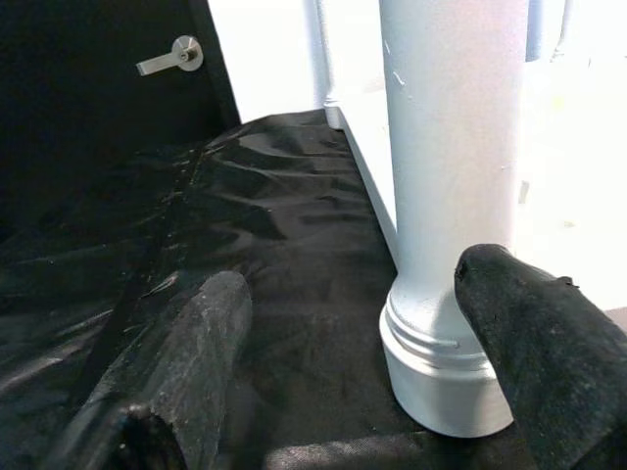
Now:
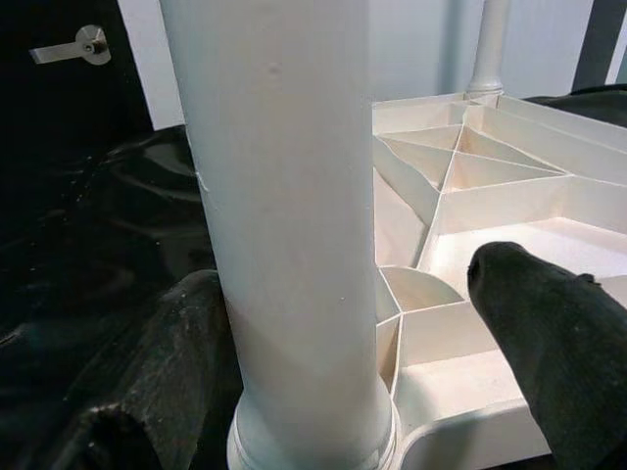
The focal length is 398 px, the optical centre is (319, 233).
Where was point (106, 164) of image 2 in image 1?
[208, 154]
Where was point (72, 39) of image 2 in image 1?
[170, 50]
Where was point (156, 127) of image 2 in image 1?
[243, 121]
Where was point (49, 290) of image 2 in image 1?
[187, 249]
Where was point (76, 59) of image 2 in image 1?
[173, 67]
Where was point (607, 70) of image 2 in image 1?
out of view
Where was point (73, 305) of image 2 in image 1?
[210, 259]
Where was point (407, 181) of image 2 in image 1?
hidden
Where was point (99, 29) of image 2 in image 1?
[191, 39]
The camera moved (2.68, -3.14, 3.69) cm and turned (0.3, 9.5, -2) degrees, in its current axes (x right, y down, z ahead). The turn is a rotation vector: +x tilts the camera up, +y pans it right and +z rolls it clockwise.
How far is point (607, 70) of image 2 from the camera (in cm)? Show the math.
In image 1: out of view, so can't triangulate
Estimated depth: about 75.4 cm
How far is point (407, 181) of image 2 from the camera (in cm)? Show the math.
In image 1: hidden, so can't triangulate
Estimated depth: about 31.3 cm
